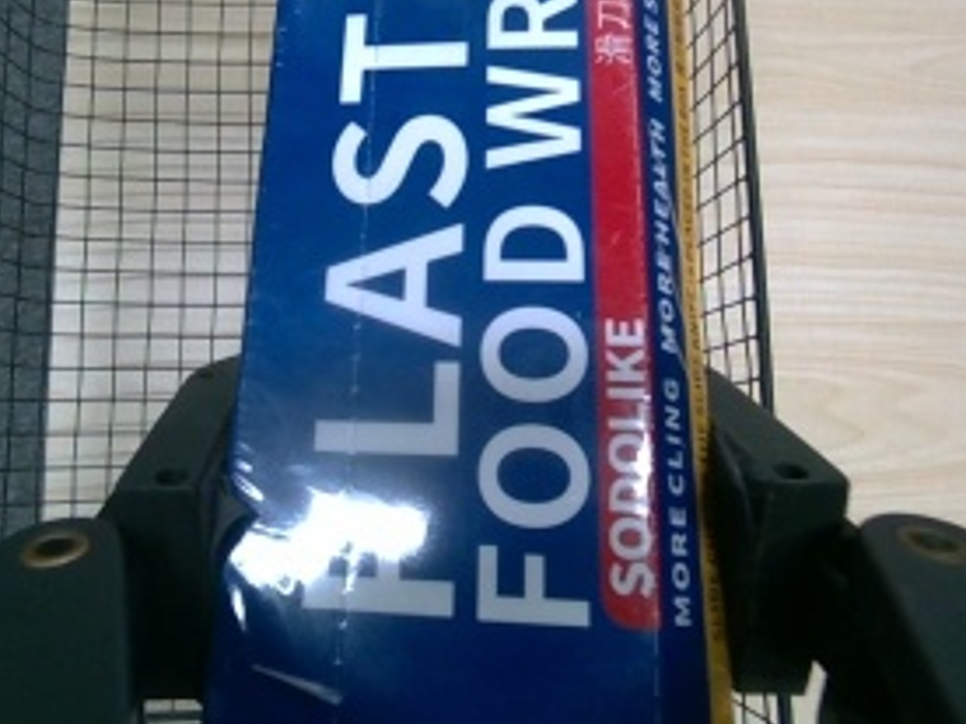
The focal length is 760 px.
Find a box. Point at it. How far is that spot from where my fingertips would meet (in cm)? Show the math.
Where the fingertips would meet: at (439, 411), depth ≈ 11.4 cm
Box: at (470, 620), depth ≈ 7.1 cm
Ahead = object depth − fingertip depth = 7.1 − 11.4 = -4.3 cm
Right of the fingertips ≈ -0.1 cm
Down from the fingertips ≈ 1.7 cm
Total distance = √(ahead² + right² + down²) = √((-4.3)² + (-0.1)² + 1.7²) = 4.6 cm
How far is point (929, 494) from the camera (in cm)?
35.0
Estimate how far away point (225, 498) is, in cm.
7.7
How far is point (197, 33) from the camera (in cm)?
35.3
